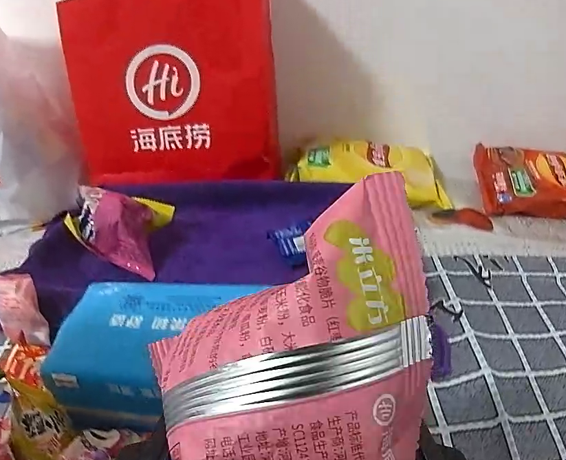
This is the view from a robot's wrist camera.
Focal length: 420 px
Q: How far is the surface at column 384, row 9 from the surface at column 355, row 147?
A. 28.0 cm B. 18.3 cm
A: B
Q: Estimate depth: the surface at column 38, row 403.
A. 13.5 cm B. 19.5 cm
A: B
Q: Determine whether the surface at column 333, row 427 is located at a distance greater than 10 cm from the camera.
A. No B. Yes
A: A
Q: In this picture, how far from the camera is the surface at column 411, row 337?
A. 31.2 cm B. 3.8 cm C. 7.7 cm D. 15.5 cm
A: C
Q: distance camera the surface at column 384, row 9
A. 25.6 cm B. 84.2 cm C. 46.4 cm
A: C
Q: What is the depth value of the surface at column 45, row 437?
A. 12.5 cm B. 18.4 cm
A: B
